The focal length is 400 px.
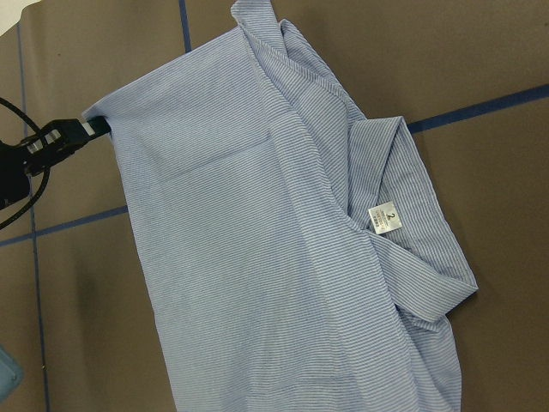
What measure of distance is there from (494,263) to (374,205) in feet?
0.354

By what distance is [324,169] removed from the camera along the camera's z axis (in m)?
0.363

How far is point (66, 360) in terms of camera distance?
62.4 centimetres

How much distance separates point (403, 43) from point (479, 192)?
0.154 m

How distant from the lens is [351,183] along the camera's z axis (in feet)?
1.210

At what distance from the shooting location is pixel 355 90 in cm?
38.9

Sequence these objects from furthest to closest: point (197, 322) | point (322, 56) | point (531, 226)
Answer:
point (197, 322) → point (322, 56) → point (531, 226)

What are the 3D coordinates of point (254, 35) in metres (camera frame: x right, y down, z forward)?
(-0.022, -0.175, 0.410)

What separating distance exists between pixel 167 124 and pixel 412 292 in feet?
1.096

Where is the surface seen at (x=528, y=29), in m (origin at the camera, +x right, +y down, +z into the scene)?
(0.204, -0.141, 0.318)

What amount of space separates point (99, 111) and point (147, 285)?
231 millimetres

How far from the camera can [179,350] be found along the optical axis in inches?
18.69

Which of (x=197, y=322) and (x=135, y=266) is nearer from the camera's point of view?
(x=197, y=322)

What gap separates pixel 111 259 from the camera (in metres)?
0.573

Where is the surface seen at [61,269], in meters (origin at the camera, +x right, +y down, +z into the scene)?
(-0.345, 0.105, 0.638)

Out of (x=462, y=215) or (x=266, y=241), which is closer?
(x=462, y=215)

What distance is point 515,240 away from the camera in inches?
12.54

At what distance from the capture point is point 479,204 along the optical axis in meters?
0.332

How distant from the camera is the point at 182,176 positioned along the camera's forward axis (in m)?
0.474

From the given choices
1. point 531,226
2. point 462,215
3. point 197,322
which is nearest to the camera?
point 531,226

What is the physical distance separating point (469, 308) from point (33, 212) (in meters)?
0.687

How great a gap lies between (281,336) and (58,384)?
17.69 inches
